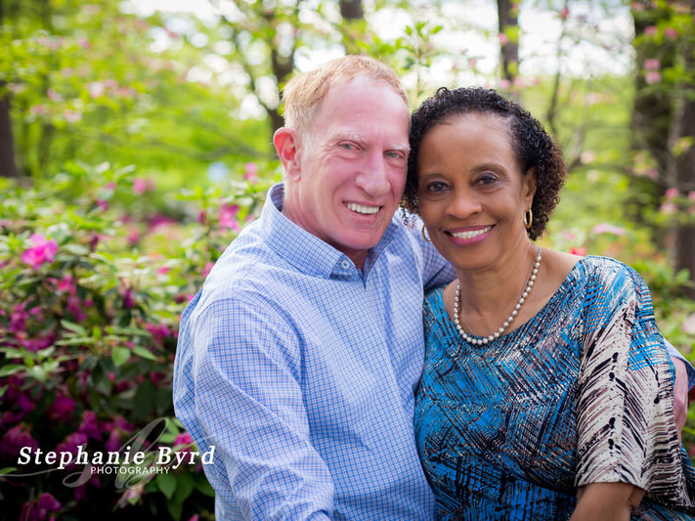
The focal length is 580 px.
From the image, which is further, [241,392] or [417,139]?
[417,139]

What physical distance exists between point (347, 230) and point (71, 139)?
372 inches

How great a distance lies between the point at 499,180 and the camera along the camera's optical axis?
2.03m

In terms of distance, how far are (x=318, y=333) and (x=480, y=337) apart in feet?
2.06

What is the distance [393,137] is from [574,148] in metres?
4.30

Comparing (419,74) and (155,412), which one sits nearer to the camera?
(155,412)

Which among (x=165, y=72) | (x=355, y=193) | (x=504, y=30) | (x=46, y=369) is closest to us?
(x=355, y=193)

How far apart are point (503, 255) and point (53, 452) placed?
220cm

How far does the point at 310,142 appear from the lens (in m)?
2.18

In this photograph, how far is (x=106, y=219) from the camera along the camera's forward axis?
10.5 ft

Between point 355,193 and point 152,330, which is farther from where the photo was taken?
point 152,330

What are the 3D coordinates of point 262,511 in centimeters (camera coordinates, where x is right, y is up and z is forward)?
(-24, -72, 166)

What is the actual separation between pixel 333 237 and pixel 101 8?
694 cm

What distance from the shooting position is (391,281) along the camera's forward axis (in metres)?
2.36

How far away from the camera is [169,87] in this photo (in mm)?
8449

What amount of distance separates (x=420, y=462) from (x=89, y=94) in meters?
4.60

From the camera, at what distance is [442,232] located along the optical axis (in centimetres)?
216

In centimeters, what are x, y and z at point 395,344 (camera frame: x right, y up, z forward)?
(18, -32, 220)

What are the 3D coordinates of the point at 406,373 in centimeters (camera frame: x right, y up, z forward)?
(23, -44, 222)

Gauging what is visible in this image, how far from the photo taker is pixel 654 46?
635cm

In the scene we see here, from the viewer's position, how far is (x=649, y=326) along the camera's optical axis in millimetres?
1809

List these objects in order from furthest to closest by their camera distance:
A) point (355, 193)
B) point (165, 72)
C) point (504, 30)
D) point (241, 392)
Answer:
point (165, 72), point (504, 30), point (355, 193), point (241, 392)

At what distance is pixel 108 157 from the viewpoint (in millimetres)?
11061
